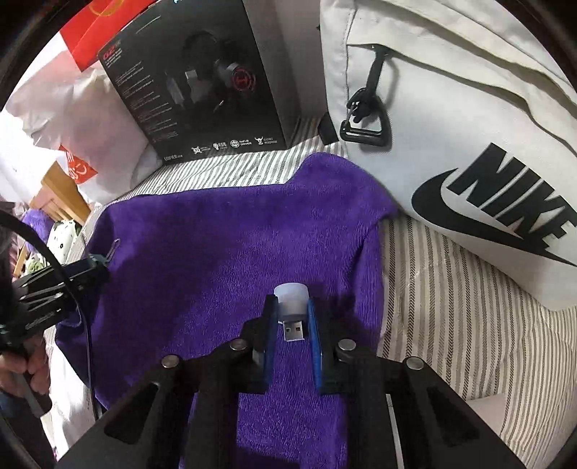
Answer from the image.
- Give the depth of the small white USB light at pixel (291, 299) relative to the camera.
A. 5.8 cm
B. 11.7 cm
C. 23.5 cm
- B.
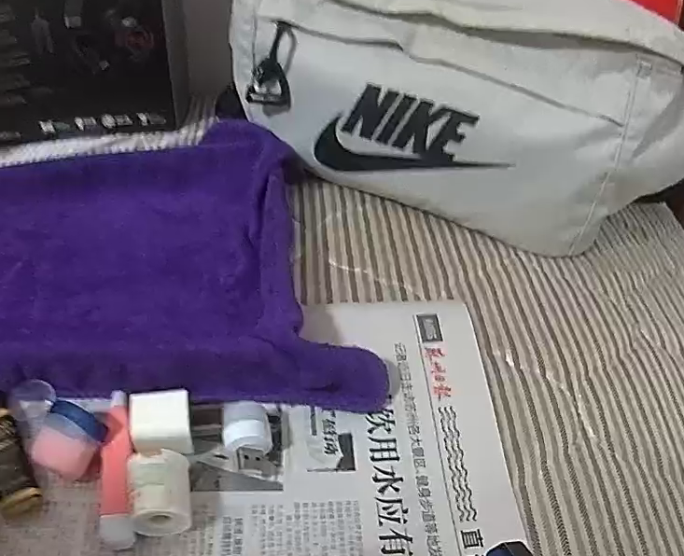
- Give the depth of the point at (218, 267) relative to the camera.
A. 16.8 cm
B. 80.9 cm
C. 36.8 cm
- C.
